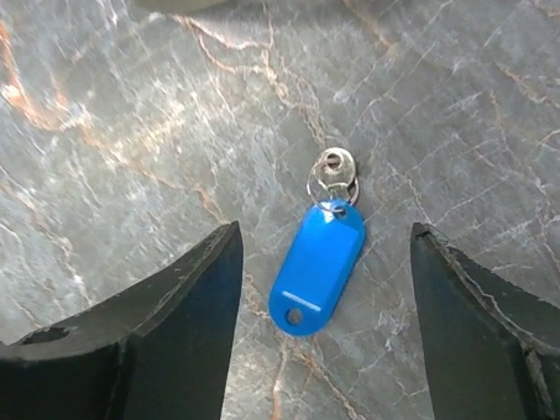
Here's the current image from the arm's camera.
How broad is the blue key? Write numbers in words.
Two centimetres.
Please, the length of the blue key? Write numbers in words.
Five centimetres.
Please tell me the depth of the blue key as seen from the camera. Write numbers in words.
Eighteen centimetres.
